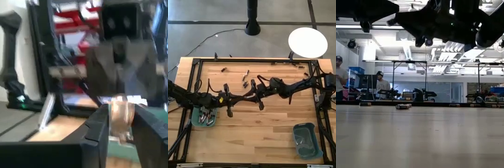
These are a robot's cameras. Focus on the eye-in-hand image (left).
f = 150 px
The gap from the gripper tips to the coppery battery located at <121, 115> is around 1.6 centimeters.
